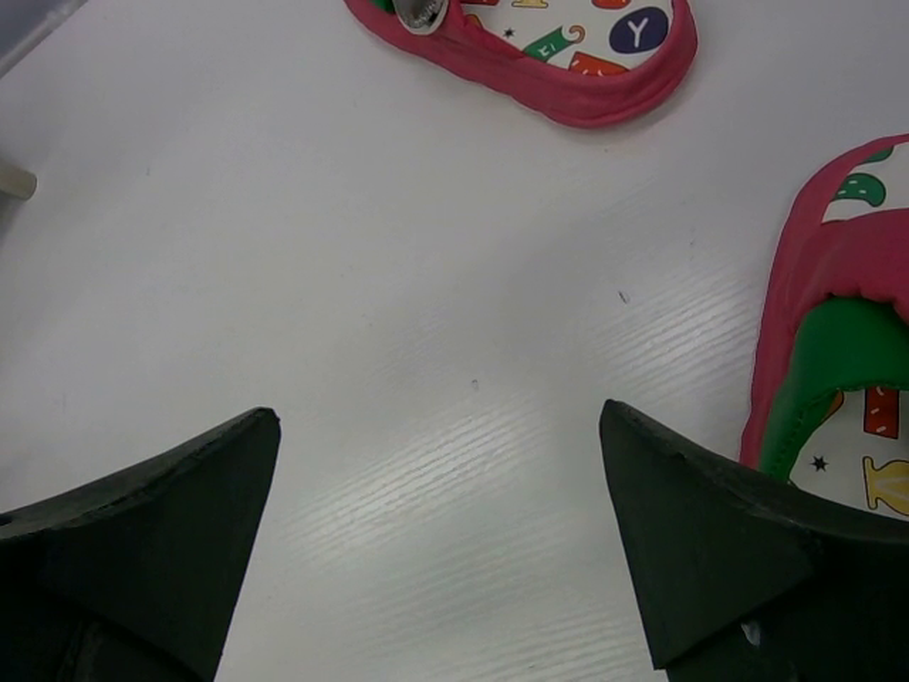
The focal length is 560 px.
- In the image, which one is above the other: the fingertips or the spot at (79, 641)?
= the fingertips
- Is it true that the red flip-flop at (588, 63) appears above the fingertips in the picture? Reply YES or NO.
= YES
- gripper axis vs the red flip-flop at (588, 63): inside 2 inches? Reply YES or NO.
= NO
